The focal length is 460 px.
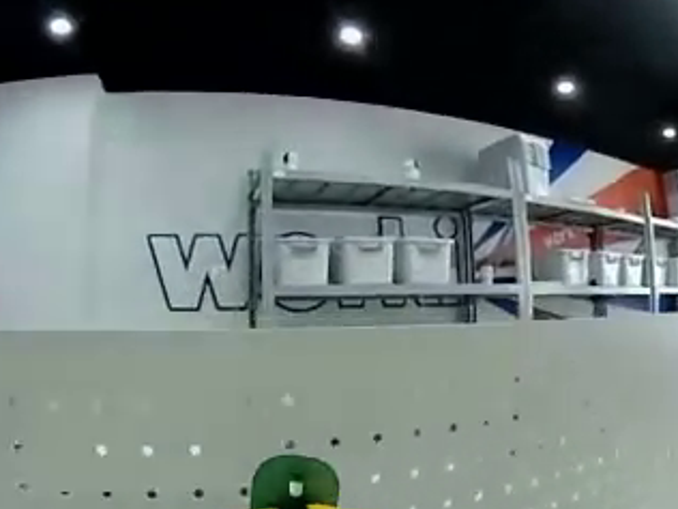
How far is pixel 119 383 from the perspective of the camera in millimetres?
208

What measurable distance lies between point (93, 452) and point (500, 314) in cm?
320.7

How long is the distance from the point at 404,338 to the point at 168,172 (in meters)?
2.62

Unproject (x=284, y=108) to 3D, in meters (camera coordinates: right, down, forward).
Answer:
(-0.345, -0.975, 2.903)

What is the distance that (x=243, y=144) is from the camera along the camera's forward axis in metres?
2.77

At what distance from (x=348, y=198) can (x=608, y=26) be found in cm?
234.1

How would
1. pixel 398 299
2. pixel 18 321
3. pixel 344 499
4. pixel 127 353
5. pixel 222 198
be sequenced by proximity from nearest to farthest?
pixel 127 353 < pixel 344 499 < pixel 18 321 < pixel 222 198 < pixel 398 299

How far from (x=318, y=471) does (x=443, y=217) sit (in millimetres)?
3114

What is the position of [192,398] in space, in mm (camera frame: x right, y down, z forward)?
(-76, 74, 219)

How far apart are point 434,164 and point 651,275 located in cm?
196.0

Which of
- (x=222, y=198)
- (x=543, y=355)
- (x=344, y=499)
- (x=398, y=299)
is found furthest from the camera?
(x=398, y=299)

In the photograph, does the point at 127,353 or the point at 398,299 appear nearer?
the point at 127,353

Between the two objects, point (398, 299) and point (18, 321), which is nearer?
point (18, 321)

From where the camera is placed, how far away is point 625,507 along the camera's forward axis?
0.31 meters

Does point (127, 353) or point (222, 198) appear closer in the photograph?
point (127, 353)

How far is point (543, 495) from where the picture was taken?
280mm

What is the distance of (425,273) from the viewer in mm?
2334

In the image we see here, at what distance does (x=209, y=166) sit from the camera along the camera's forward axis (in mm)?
2680

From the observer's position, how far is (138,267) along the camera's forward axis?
2.46 meters

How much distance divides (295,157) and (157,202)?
923 mm

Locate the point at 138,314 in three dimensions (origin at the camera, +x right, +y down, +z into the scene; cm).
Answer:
(-115.2, 33.6, 241.8)

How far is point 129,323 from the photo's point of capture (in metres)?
2.39

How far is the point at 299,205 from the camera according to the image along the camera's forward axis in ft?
9.09
